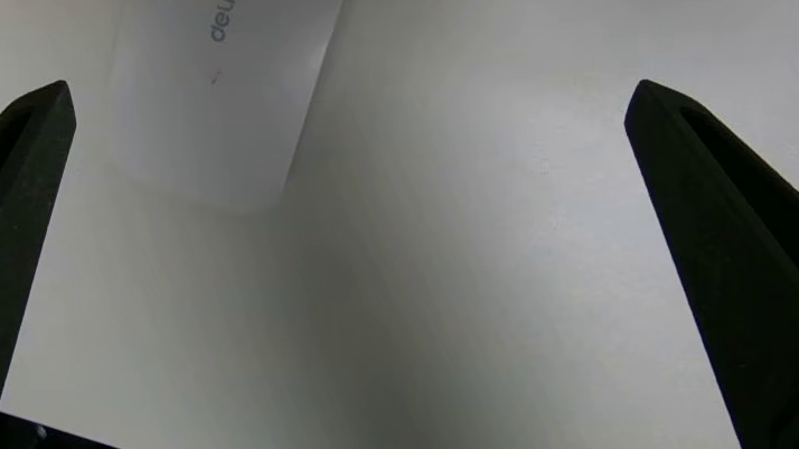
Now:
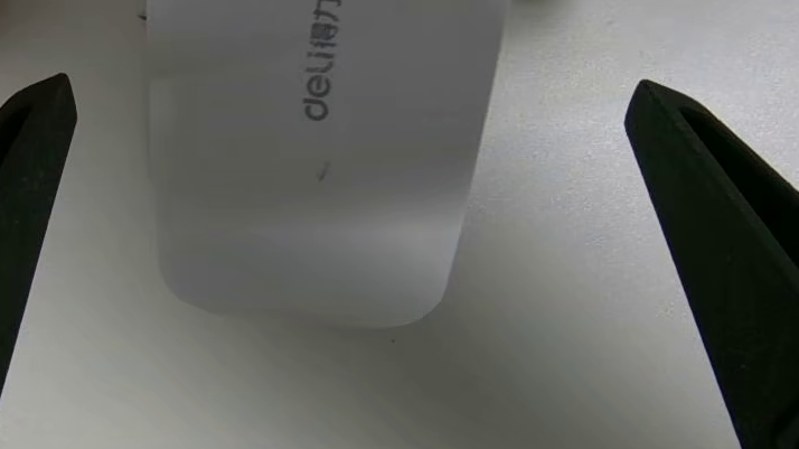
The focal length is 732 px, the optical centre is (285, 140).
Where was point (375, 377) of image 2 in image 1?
[242, 291]
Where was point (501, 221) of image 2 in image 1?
[352, 183]
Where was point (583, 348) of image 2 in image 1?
[397, 303]
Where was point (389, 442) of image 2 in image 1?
[243, 352]
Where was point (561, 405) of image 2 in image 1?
[375, 350]
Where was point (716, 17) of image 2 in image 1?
[514, 66]
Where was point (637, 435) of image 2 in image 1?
[429, 391]
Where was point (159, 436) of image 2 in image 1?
[73, 303]
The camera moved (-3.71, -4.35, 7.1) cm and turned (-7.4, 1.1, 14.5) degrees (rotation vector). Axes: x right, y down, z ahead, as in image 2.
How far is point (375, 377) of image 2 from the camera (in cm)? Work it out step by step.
Same point in image 1: (242, 291)
Lens distortion: small
With the camera's turn undone = (242, 291) rotated by (7.4, -1.1, -14.5) degrees = (256, 203)
Disparity in y = 203 - 377 = -174 px
Pixels from centre = 203 - 140 = 63 px
Depth = (focal length * move down - pixels from centre * move ahead) / disparity = (732 * (-4.35) - 63 * 7.1) / (-174) = (-3184.2 - 447.3) / (-174) = -3631.5 / (-174) = 20.9 cm
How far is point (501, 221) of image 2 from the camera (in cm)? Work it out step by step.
Same point in image 1: (352, 183)
Lens distortion: small
With the camera's turn undone = (352, 183) rotated by (7.4, -1.1, -14.5) degrees = (335, 73)
Disparity in x = 335 - 501 = -166 px
Pixels from centre = 335 - 285 = 50 px
Depth = (focal length * move right - pixels from centre * move ahead) / disparity = (732 * (-3.71) - 50 * 7.1) / (-166) = (-2715.72 - 355) / (-166) = -3070.72 / (-166) = 18.5 cm
